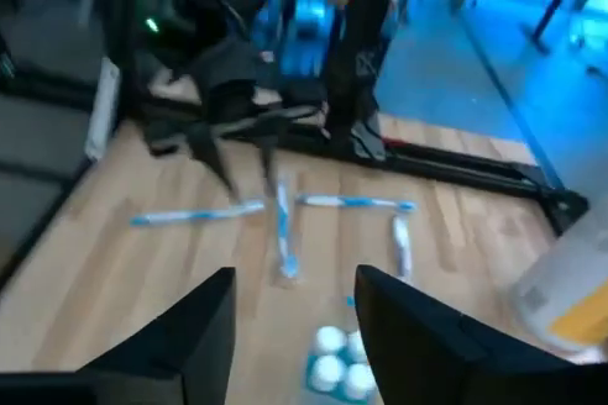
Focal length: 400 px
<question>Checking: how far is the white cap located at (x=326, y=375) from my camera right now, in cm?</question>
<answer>32.1</answer>
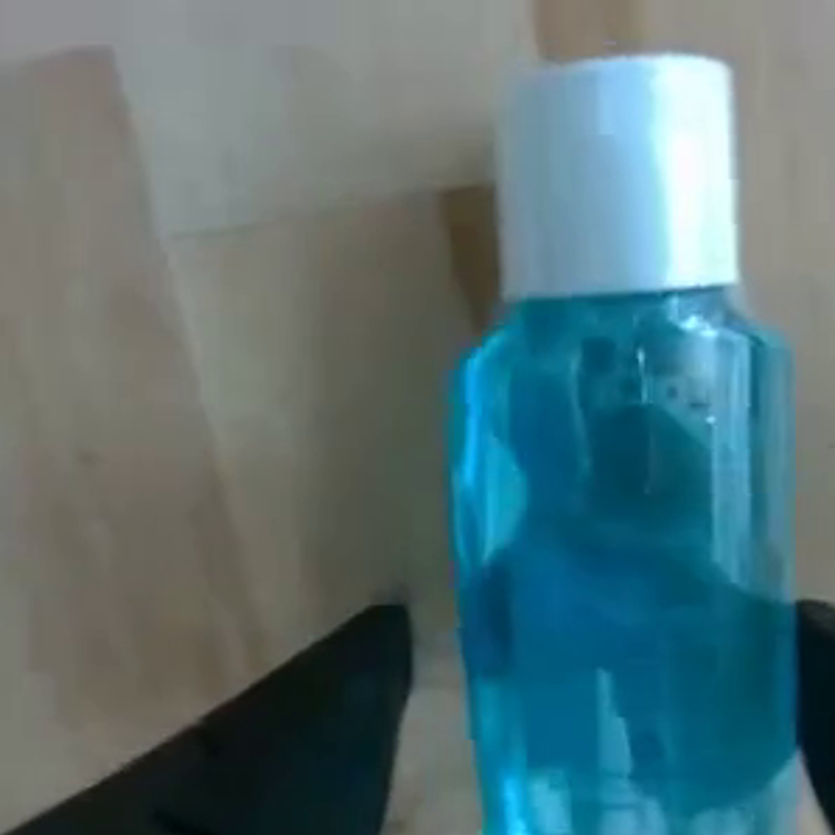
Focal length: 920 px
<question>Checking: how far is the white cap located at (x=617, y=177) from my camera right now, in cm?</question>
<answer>7.0</answer>
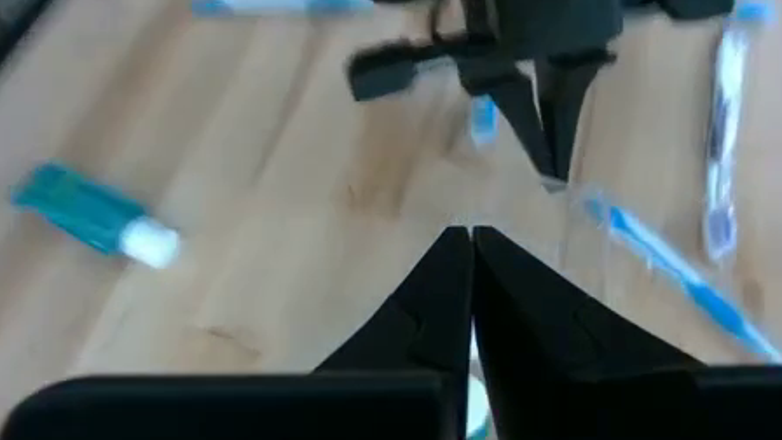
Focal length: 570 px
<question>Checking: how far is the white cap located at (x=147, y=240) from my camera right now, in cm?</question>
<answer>30.2</answer>
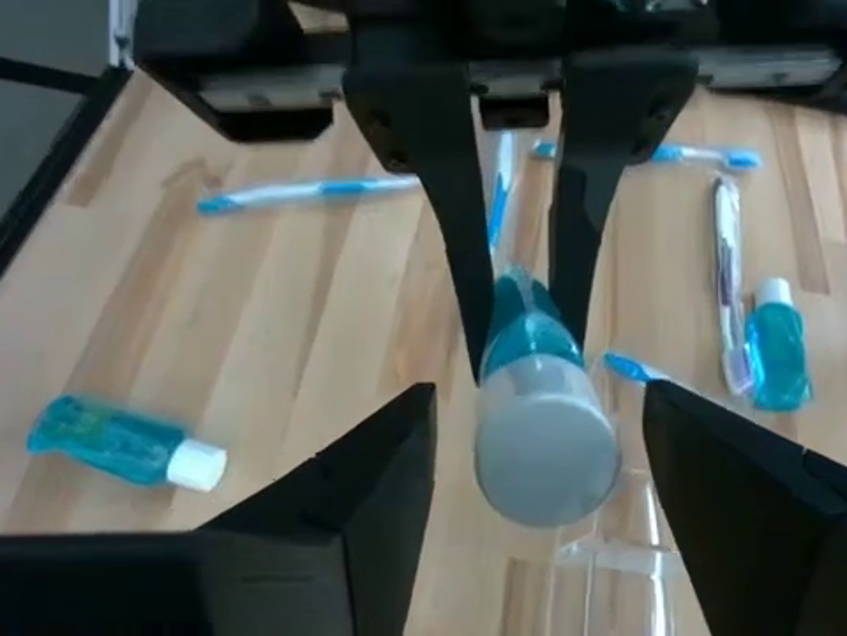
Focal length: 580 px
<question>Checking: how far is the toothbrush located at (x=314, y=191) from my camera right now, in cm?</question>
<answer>39.4</answer>
